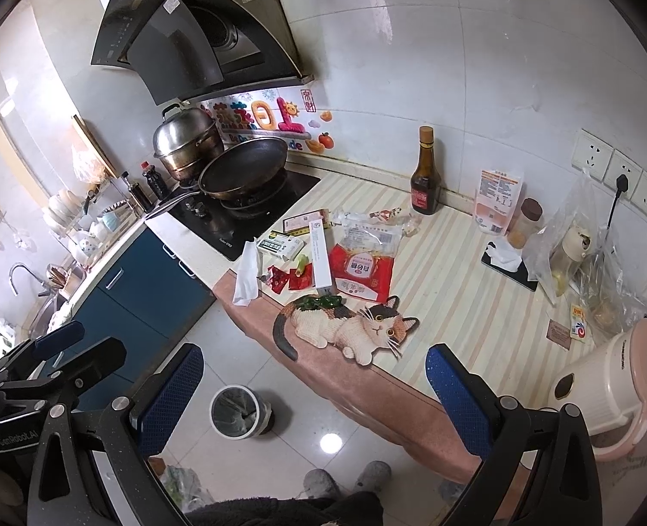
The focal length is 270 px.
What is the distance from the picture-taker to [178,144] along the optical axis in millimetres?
845

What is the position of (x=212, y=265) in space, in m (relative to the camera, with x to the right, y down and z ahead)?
(-0.323, 0.007, 0.736)

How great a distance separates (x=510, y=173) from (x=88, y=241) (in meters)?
1.600

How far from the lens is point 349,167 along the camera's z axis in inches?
32.16

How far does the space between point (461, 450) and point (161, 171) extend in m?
1.479

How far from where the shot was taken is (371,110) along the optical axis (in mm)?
614

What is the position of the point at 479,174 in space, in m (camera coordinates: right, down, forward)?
(0.382, -0.217, 0.549)

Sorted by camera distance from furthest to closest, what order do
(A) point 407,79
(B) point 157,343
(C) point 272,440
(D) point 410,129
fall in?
(B) point 157,343 → (C) point 272,440 → (D) point 410,129 → (A) point 407,79

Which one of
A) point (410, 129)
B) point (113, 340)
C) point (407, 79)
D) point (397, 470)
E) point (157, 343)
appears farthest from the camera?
point (157, 343)

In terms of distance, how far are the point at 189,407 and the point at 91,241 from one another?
1040mm

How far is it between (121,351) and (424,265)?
1.917 feet

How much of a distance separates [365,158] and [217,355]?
1.302m

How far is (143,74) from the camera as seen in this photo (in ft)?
2.225

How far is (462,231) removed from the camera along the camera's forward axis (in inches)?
24.16

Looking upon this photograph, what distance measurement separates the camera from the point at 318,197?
0.807 meters

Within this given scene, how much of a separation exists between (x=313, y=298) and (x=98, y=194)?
46.43 inches

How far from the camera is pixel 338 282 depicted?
58.5cm

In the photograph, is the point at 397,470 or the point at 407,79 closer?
the point at 407,79

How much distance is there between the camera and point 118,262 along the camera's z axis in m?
1.000

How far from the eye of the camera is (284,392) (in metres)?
1.202

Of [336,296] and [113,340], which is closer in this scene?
[113,340]

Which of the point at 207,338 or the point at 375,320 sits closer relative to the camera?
the point at 375,320

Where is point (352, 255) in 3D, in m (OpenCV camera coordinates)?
(0.068, -0.017, 0.624)
